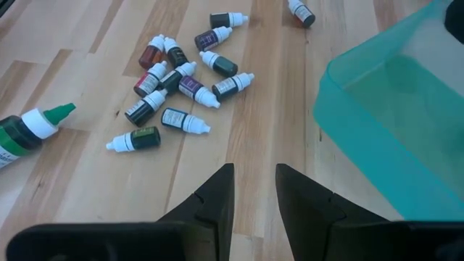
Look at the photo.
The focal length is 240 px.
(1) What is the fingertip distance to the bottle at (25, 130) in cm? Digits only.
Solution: 21.7
